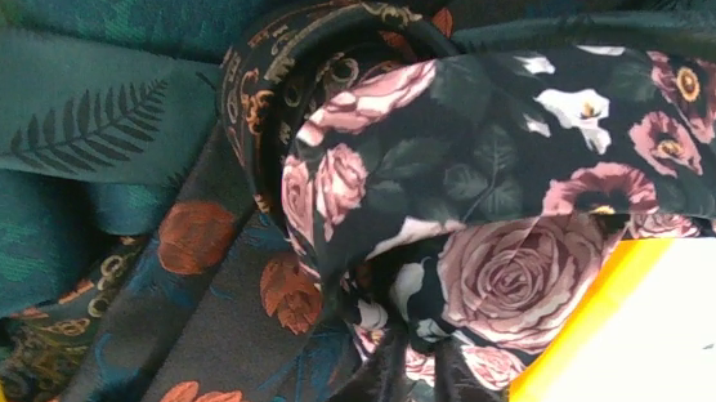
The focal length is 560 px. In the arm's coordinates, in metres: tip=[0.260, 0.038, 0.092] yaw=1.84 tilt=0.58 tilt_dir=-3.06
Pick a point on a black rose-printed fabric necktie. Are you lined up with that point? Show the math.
Black rose-printed fabric necktie: at (435, 162)
Spot straight below the gripper: (394, 264)
Gap right in the picture: about -0.001 m
Gap up in the picture: about 0.053 m
Picture right, in the arm's axes = (cos(yaw), sin(yaw)) = (cos(1.84), sin(1.84)) = (-0.266, 0.964)
Picture up, in the arm's axes = (-sin(yaw), cos(yaw)) = (-0.964, -0.266)
Move = gap right * picture right + gap up * picture up = -0.001 * (-0.266, 0.964) + 0.053 * (-0.964, -0.266) = (-0.051, -0.015) m
Goal = tip + move = (0.260, 0.038) + (-0.051, -0.015) = (0.209, 0.023) m
Distance to move = sqrt((-0.051)^2 + (-0.015)^2) = 0.053 m
Lined up (within 0.02 m)? 0.053 >= 0.02, so no
